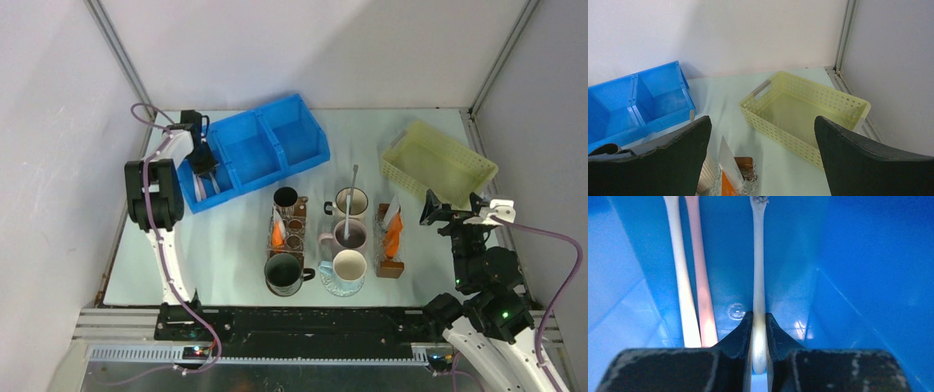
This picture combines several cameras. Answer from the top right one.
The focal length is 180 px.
[INFO] distance, fingertips to the orange-and-white toothpaste tube near (728, 173): 17 cm
[INFO] the yellow perforated basket near (784, 132) distance (gripper tips): 27 cm
